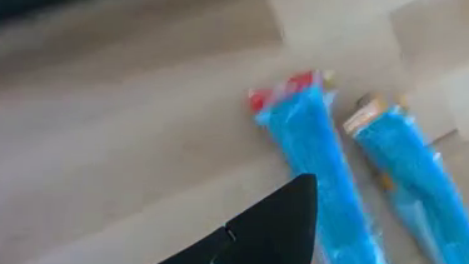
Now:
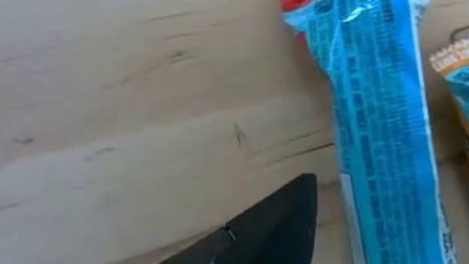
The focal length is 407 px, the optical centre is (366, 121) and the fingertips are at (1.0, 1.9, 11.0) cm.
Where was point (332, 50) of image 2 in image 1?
[283, 135]
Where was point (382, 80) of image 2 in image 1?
[314, 147]
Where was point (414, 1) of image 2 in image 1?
[327, 99]
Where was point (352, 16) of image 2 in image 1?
[292, 114]
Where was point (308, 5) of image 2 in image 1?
[265, 109]
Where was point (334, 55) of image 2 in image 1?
[285, 138]
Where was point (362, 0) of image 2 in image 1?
[297, 103]
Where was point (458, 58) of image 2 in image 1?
[360, 121]
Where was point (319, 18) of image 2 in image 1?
[273, 117]
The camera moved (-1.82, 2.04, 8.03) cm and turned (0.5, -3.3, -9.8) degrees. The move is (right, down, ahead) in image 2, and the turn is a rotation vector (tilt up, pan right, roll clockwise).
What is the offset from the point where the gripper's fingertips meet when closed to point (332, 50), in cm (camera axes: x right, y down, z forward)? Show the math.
Same point in image 1: (283, 135)
Lens distortion: small
Without the rotation = (283, 135) rotated by (-0.5, 3.3, 9.8) degrees = (306, 126)
Shift in y = 126 − 50 = 76 px
Pixels from centre = 126 − 121 = 5 px
Depth = (focal length × move down − pixels from centre × move ahead) / shift = (407 × 2.04 − 5 × 8.03) / 76 = (830.28 − 40.15) / 76 = 790.13 / 76 = 10.4 cm
Right of the camera = (x − centre x) × depth / focal length = (332 − 366) × 10.4 / 407 = -0.9 cm
Down from the camera = (y − centre y) × depth / focal length = (50 − 121) × 10.4 / 407 = -1.8 cm
Offset = (right, down, depth) − fingertips = (-0.9, -1.8, 10.4) − (1.0, 1.9, 11.0) = (-1.9, -3.7, -0.6) cm
If I closed now, would that point be between the fingertips? no
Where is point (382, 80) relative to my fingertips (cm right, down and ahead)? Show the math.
Same point in image 1: (314, 147)
Lens distortion: small
Without the rotation = (314, 147) rotated by (-0.5, 3.3, 9.8) degrees = (334, 143)
Shift in y = 143 − 80 = 63 px
Pixels from centre = 143 − 121 = 22 px
Depth = (focal length × move down − pixels from centre × move ahead) / shift = (407 × 2.04 − 22 × 8.03) / 63 = (830.28 − 176.66) / 63 = 653.62 / 63 = 10.4 cm
Right of the camera = (x − centre x) × depth / focal length = (382 − 366) × 10.4 / 407 = 0.4 cm
Down from the camera = (y − centre y) × depth / focal length = (80 − 121) × 10.4 / 407 = -1.0 cm
Offset = (right, down, depth) − fingertips = (0.4, -1.0, 10.4) − (1.0, 1.9, 11.0) = (-0.6, -2.9, -0.6) cm
If I closed now, would that point be between the fingertips? no
